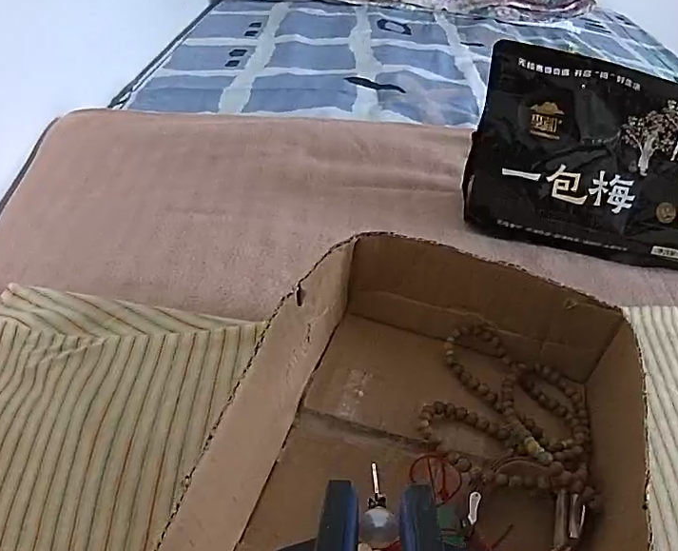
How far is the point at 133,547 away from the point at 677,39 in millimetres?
1884

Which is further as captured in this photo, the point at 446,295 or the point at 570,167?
the point at 570,167

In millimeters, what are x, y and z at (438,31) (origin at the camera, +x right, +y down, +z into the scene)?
(164, -421, 936)

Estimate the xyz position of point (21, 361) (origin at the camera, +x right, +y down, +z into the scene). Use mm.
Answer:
(-192, 46, 313)

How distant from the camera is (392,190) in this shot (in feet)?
1.607

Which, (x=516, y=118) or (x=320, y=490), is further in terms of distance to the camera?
(x=516, y=118)

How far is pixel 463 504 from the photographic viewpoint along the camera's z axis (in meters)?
0.255

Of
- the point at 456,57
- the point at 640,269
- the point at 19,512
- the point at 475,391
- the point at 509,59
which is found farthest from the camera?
the point at 456,57

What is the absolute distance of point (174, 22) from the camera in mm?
873

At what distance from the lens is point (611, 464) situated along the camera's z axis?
0.818 feet

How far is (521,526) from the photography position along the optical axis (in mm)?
251

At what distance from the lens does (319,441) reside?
28.6 centimetres

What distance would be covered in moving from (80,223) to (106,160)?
0.092 metres

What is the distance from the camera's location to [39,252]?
397 mm

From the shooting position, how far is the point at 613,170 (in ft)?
1.362

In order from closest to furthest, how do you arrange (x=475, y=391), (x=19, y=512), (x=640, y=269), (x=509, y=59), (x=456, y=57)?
(x=19, y=512) → (x=475, y=391) → (x=509, y=59) → (x=640, y=269) → (x=456, y=57)

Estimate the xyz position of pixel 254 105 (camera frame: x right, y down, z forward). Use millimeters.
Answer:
(-96, -195, 644)

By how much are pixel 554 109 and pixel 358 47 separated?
49.4cm

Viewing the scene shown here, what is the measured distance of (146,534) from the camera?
0.787 feet

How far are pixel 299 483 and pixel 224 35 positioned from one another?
0.802 m

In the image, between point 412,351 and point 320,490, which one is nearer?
point 320,490

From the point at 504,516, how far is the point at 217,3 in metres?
1.132

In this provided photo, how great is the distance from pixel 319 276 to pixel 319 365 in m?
0.052
